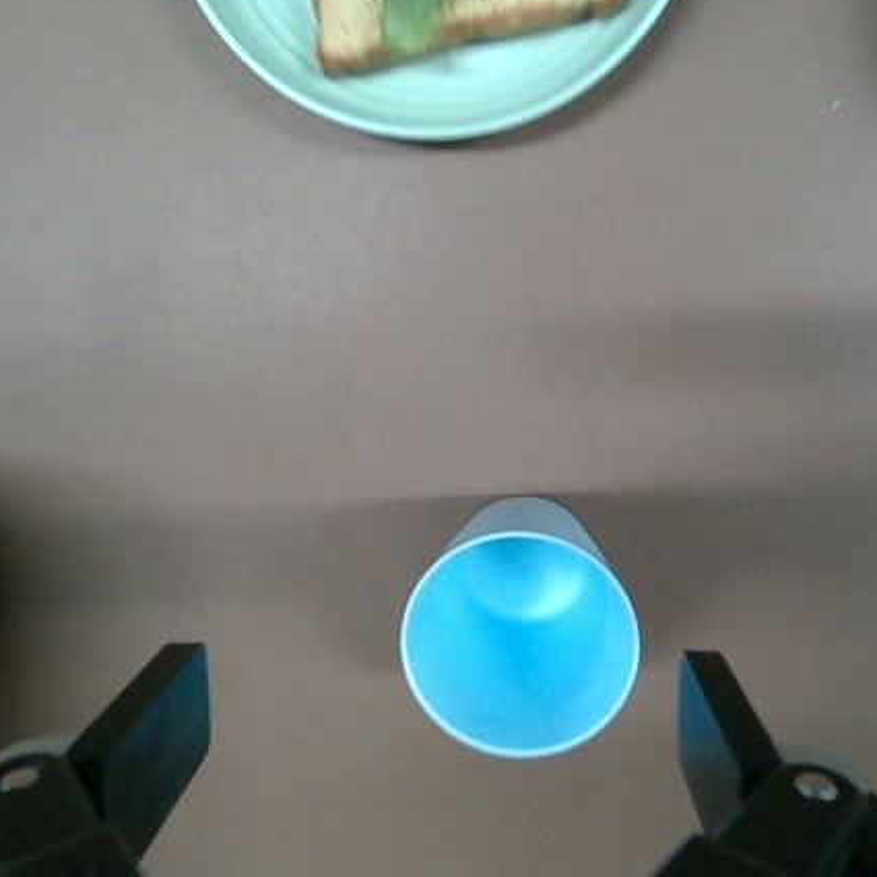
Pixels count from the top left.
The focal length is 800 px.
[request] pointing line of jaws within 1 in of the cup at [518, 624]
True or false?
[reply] false
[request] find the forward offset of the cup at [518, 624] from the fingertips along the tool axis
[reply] about 17.1 cm
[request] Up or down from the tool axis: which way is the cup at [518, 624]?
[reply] down
